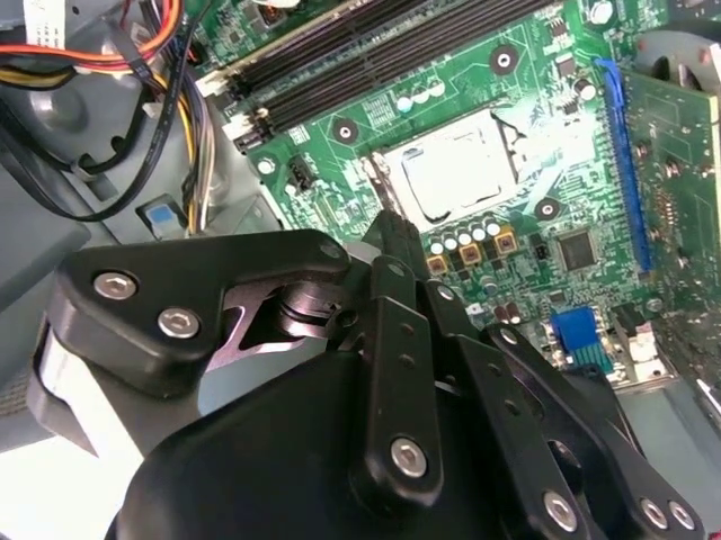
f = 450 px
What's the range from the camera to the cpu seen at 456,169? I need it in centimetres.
Around 20.7 cm.

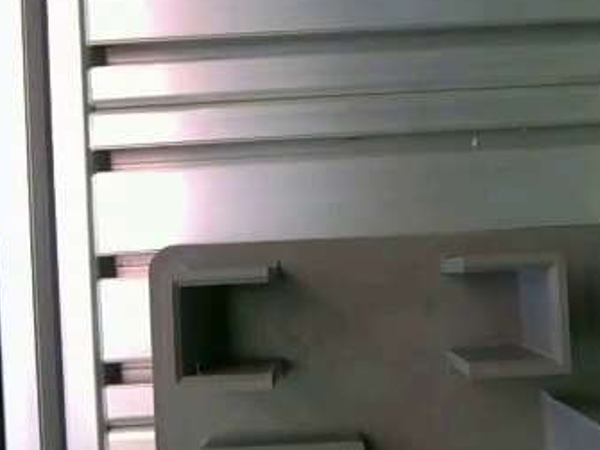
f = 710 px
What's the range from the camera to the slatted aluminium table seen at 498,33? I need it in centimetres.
Around 26.9 cm.

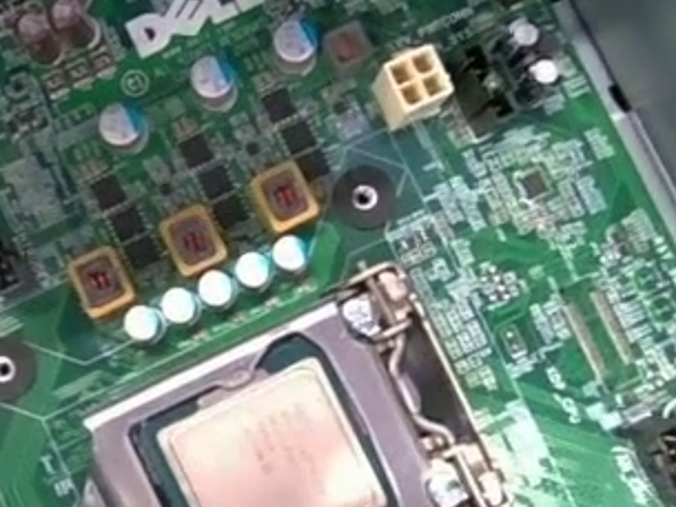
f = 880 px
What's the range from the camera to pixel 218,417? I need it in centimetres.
Around 15.5 cm.

